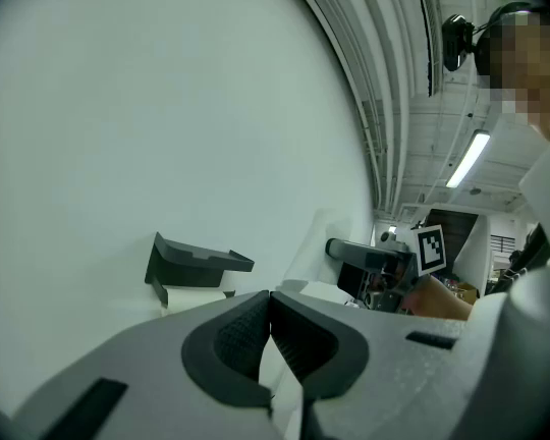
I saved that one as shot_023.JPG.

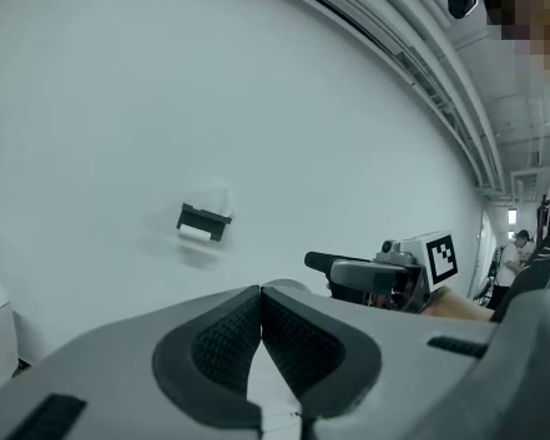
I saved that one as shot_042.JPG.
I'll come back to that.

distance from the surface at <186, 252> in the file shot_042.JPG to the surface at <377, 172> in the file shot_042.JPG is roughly 43.8 inches
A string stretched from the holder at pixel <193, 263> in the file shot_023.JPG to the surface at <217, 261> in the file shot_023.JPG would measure 1.5 inches.
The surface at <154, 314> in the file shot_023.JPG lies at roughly 8.8 inches from the camera.
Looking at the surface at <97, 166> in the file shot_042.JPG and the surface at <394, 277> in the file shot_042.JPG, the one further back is the surface at <97, 166> in the file shot_042.JPG.
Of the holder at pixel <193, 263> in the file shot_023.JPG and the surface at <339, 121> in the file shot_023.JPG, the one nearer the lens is the holder at pixel <193, 263> in the file shot_023.JPG.
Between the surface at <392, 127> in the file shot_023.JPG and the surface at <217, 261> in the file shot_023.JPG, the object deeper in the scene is the surface at <392, 127> in the file shot_023.JPG.
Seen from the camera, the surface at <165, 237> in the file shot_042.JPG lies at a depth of 24.2 inches.
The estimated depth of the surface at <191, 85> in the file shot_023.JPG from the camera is 8.8 inches.
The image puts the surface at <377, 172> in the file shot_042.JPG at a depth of 41.9 inches.
